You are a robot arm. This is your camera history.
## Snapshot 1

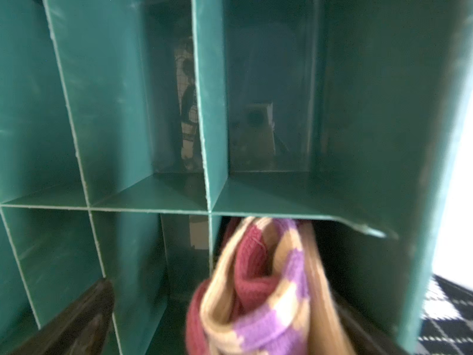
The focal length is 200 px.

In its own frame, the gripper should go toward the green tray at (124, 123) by 0.051 m left and 0.061 m up.
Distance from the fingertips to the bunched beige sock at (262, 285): 0.033 m.
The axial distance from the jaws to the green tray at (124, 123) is 0.061 m.
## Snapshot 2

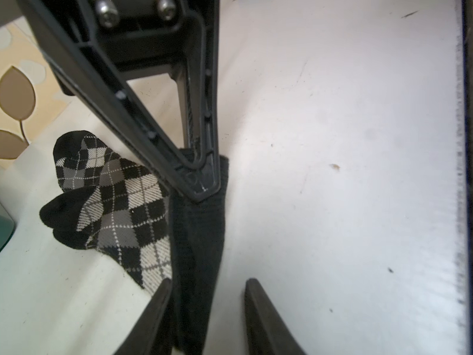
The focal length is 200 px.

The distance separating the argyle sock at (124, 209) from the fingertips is 0.104 m.
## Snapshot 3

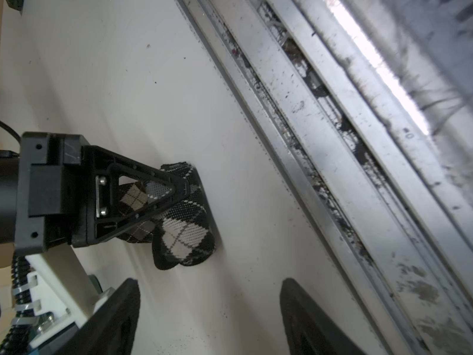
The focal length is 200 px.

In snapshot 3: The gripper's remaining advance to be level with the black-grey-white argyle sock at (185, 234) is 0.066 m.
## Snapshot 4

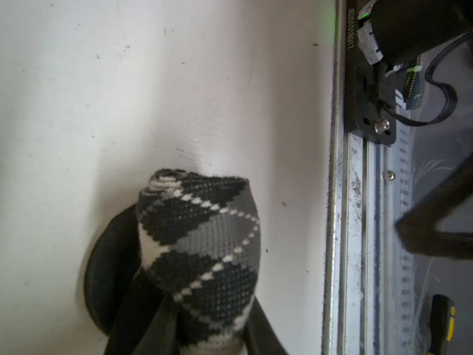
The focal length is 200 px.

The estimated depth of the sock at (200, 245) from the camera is 0.066 m.
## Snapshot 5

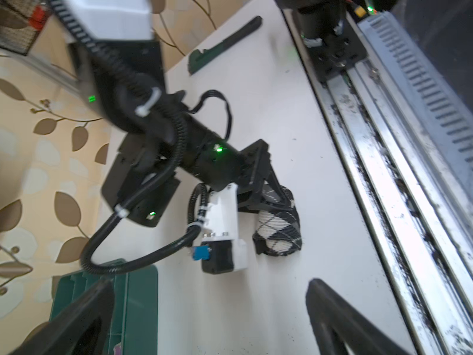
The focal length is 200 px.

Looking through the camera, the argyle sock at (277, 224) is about 0.260 m away.
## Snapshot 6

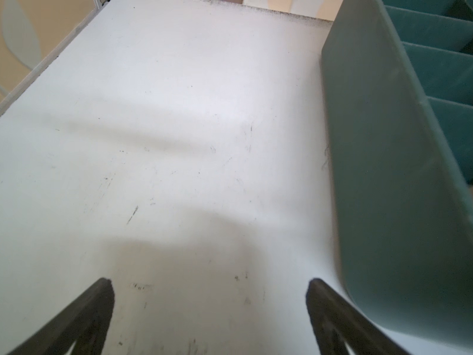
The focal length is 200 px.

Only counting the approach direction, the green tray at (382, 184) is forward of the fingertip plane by 0.034 m.
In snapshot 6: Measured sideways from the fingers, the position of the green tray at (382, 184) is 0.096 m right.
